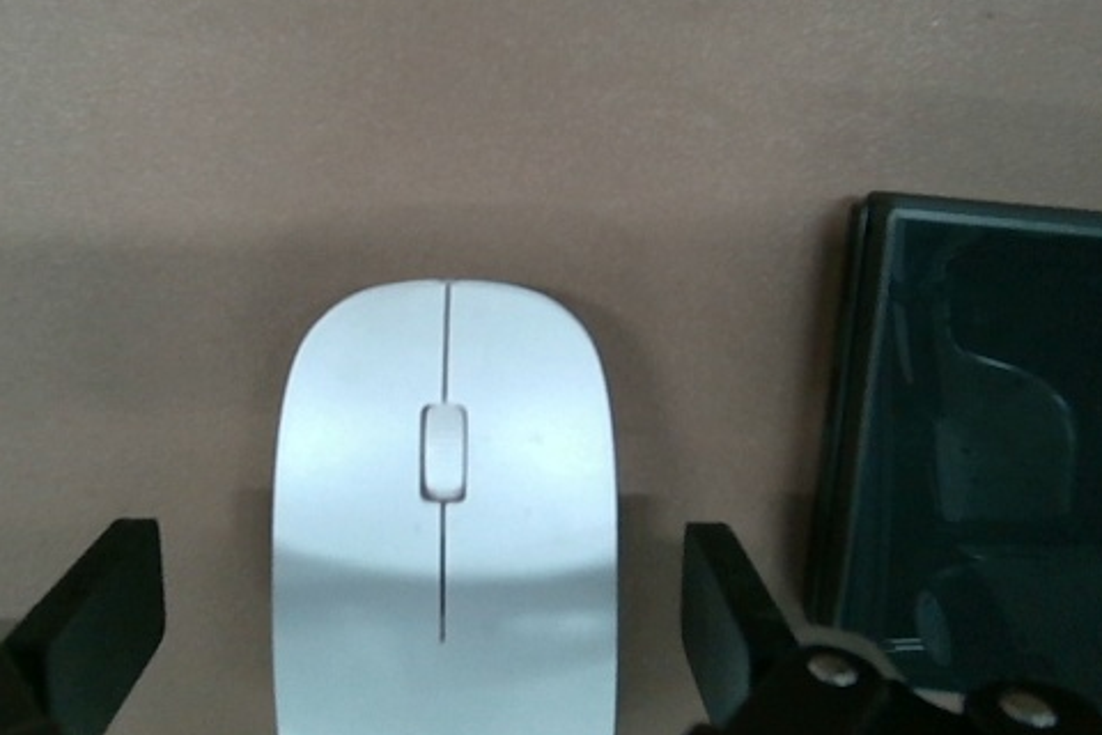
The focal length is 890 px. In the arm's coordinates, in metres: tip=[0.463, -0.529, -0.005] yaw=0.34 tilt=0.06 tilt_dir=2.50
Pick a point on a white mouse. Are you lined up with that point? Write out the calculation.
White mouse: at (444, 522)
Where the gripper would land: (424, 592)
Offset right in the picture ~ 0.005 m
Offset up in the picture ~ 0.020 m
Picture right, in the arm's axes = (cos(yaw), sin(yaw)) = (cos(0.34), sin(0.34)) = (0.943, 0.333)
Picture up, in the arm's axes = (-sin(yaw), cos(yaw)) = (-0.333, 0.943)
Move = offset right * picture right + offset up * picture up = 0.005 * (0.943, 0.333) + 0.020 * (-0.333, 0.943) = (-0.002, 0.021) m
Goal = tip + move = (0.463, -0.529) + (-0.002, 0.021) = (0.461, -0.508) m
Distance to move = sqrt((-0.002)**2 + 0.021**2) = 0.021 m
Lined up (within 0.02 m)? 0.021 >= 0.02, so no
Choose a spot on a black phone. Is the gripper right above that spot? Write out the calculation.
Black phone: at (1025, 453)
Where the gripper would land: (424, 592)
Offset right in the picture ~ 0.101 m
Offset up in the picture ~ 0.028 m
Picture right, in the arm's axes = (cos(yaw), sin(yaw)) = (cos(0.34), sin(0.34)) = (0.943, 0.333)
Picture up, in the arm's axes = (-sin(yaw), cos(yaw)) = (-0.333, 0.943)
Move = offset right * picture right + offset up * picture up = 0.101 * (0.943, 0.333) + 0.028 * (-0.333, 0.943) = (0.086, 0.060) m
Goal = tip + move = (0.463, -0.529) + (0.086, 0.060) = (0.549, -0.469) m
Distance to move = sqrt(0.086**2 + 0.060**2) = 0.105 m
Lined up (within 0.02 m)? 0.105 >= 0.02, so no
